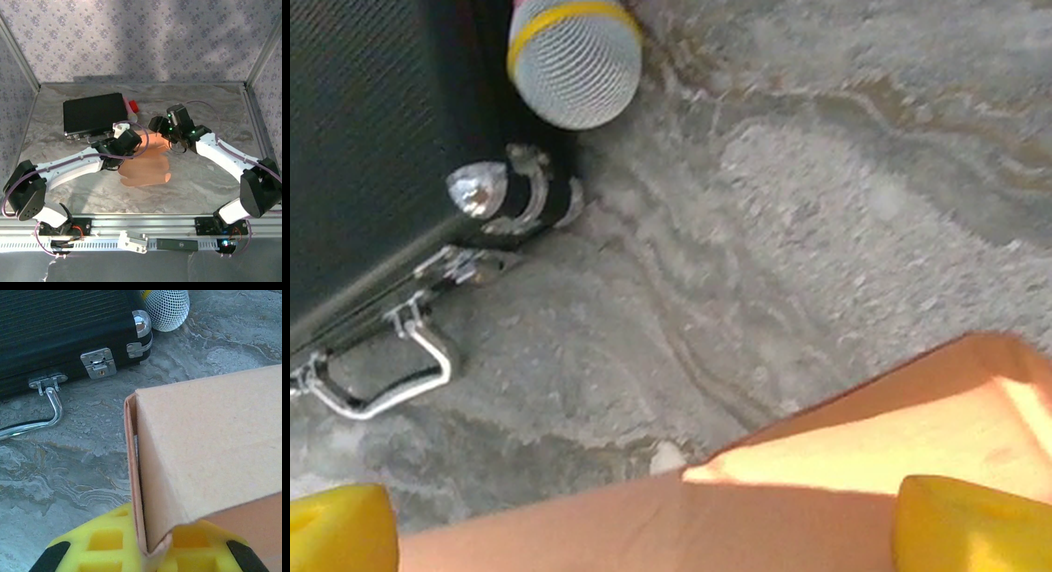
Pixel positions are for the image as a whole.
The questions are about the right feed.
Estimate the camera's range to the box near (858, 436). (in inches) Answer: Maybe 4.1 inches.
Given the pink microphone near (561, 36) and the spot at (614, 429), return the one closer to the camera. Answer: Going with the pink microphone near (561, 36).
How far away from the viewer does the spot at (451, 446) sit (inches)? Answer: Around 14.1 inches.
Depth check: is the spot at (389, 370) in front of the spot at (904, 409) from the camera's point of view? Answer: no
